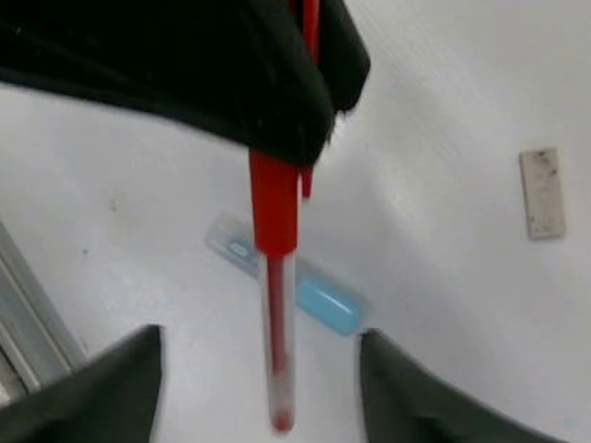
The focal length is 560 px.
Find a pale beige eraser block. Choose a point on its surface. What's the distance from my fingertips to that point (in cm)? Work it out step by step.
Where the fingertips would meet: pixel (259, 338), depth ≈ 14.9 cm
Pale beige eraser block: pixel (544, 206), depth ≈ 33.9 cm
Forward = object depth - fingertip depth = 33.9 - 14.9 = 19.0 cm
Right of the fingertips ≈ 16.7 cm
Down from the fingertips ≈ -5.6 cm
Straight-line distance = √(forward² + right² + down²) = √(19.0² + 16.7² + (-5.6)²) = 25.9 cm
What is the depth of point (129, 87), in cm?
9.8
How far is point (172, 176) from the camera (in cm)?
39.5
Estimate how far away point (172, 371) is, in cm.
39.7
